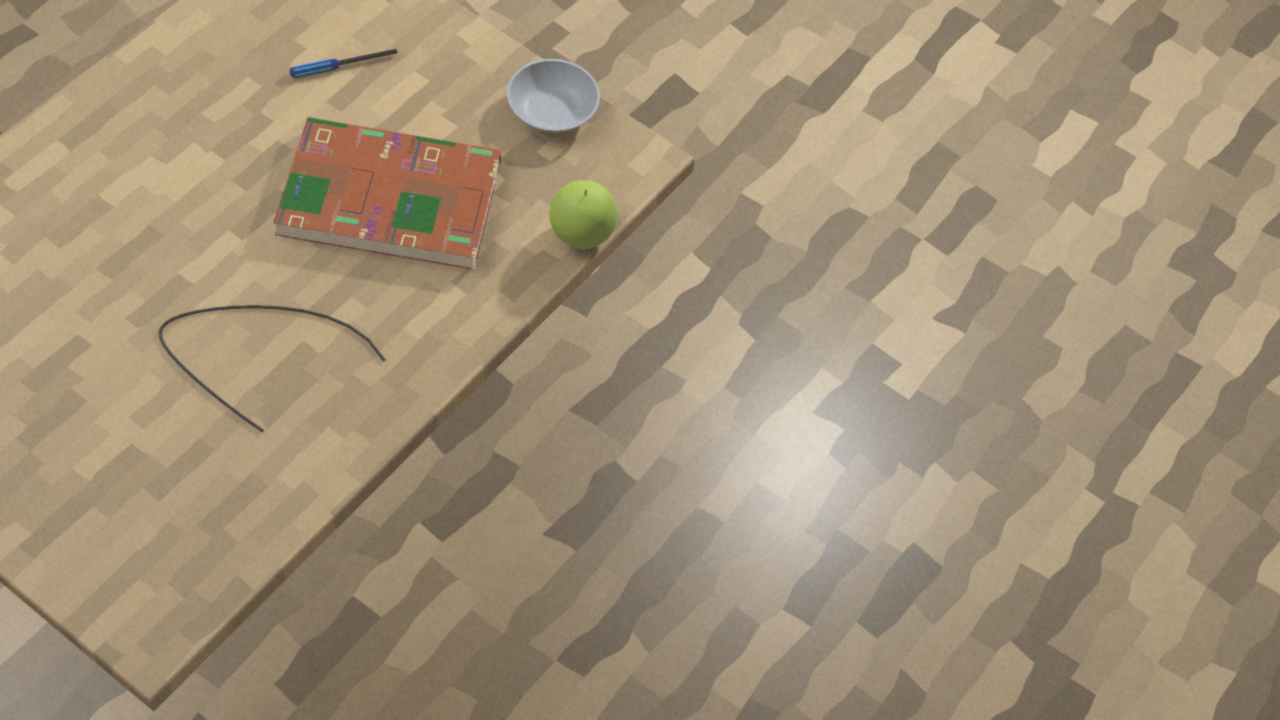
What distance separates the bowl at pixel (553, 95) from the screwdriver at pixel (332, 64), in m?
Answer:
0.27 m
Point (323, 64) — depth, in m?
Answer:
2.16 m
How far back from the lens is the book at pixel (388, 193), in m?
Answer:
2.06 m
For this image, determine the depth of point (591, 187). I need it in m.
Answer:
2.03 m
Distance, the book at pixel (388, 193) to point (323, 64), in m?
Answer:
0.22 m
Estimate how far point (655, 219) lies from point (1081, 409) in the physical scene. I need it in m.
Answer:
0.81 m
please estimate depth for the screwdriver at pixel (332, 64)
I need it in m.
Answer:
2.17 m
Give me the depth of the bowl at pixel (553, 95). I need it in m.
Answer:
2.18 m
